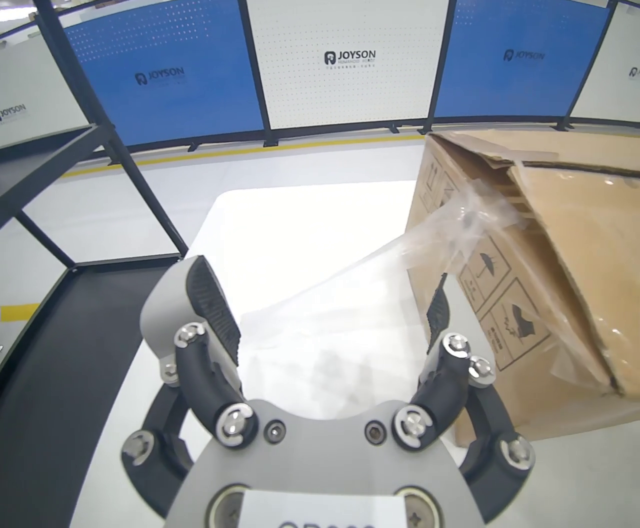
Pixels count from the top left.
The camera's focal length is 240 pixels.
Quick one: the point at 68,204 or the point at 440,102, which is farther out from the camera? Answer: That's the point at 440,102.
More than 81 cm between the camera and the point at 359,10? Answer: Yes
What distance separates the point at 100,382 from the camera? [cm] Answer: Roughly 43 cm from the viewpoint.
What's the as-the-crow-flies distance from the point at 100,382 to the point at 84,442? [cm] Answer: It's about 11 cm.
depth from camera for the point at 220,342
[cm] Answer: It's 9 cm away.
